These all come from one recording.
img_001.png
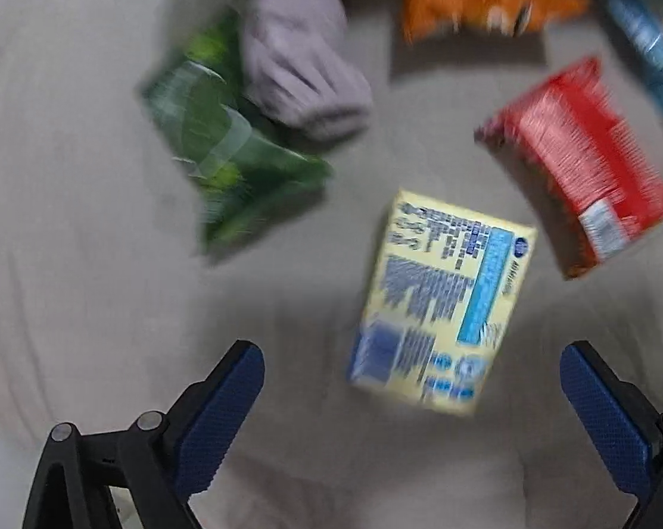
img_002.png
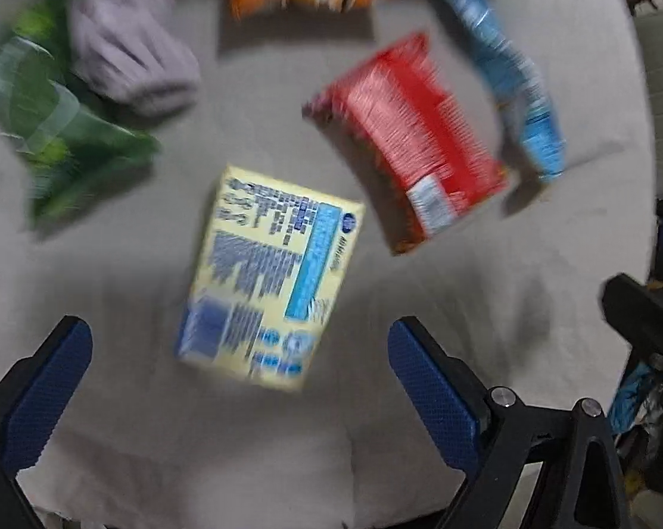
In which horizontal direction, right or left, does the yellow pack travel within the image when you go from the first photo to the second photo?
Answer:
Left
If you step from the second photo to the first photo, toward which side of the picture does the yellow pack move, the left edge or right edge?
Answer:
Right edge
